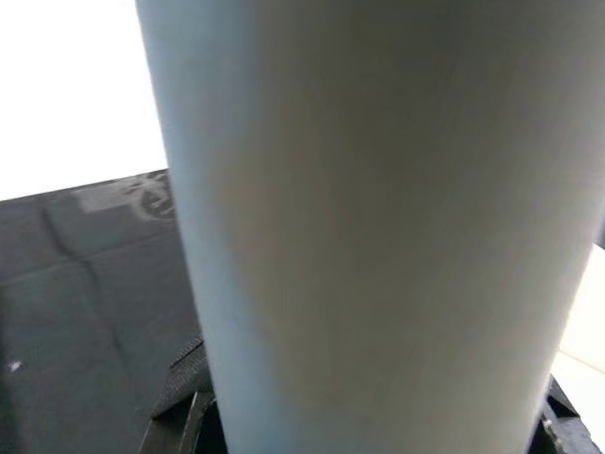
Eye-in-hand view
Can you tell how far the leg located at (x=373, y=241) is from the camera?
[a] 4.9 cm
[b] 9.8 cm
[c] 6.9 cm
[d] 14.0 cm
[a]
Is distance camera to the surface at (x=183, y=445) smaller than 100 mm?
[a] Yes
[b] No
[a]
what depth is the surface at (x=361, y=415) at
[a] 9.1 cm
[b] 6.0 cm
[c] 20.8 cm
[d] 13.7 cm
[b]
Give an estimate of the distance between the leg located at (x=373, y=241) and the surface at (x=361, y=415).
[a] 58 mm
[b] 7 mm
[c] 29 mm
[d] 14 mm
[c]
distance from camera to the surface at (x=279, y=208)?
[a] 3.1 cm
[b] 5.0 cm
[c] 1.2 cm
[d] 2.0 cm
[b]
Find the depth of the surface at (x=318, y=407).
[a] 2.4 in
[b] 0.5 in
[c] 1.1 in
[a]
